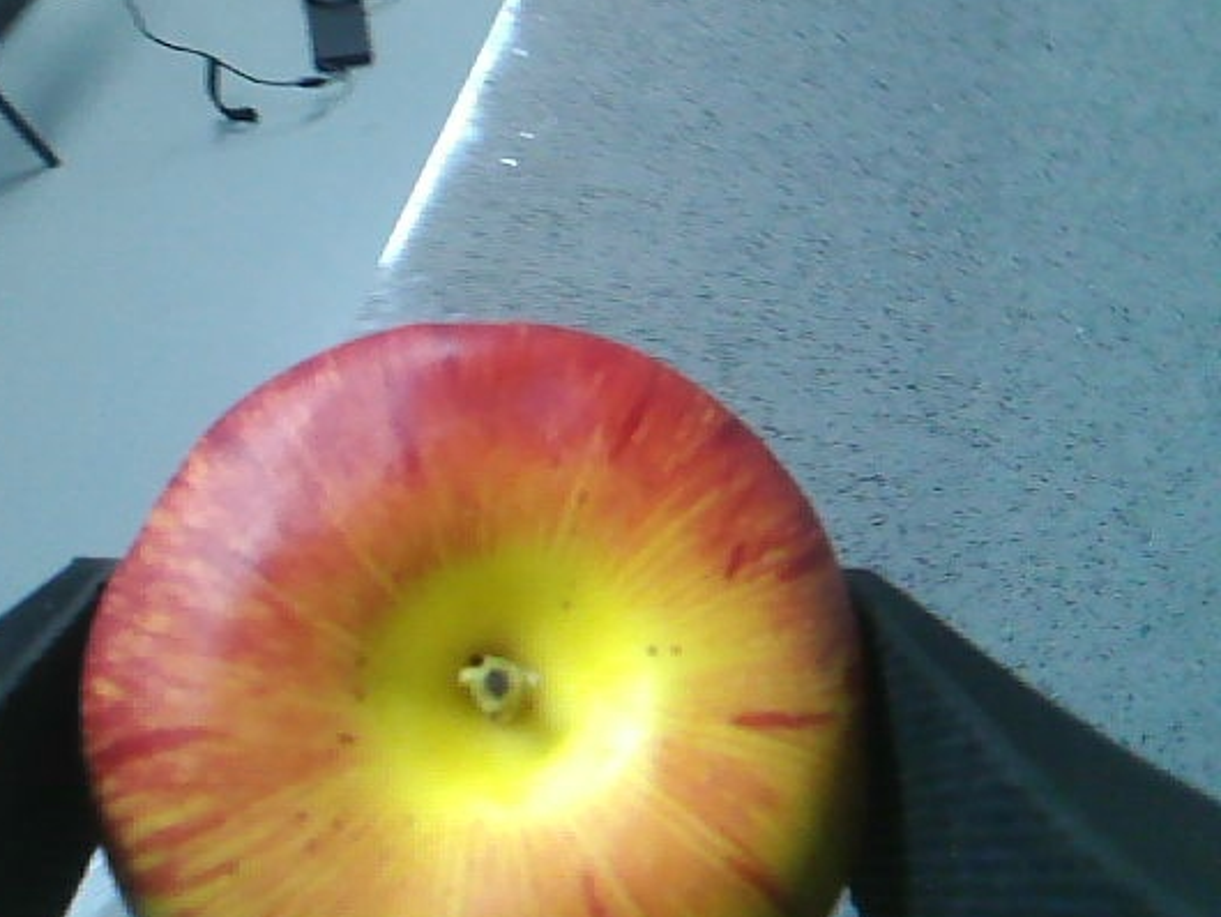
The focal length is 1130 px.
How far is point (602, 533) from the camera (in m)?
0.099
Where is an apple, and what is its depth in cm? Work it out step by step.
Pixel: (471, 662)
Edges: (93, 637), (855, 637)
Size in the image = 855 - 93 = 762 px
Real size: about 6.6 cm
Distance = focal length * real size / size in the image = 1130 * 6.6 / 762 = 9.8 cm
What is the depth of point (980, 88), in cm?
63.5
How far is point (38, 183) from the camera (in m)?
1.820
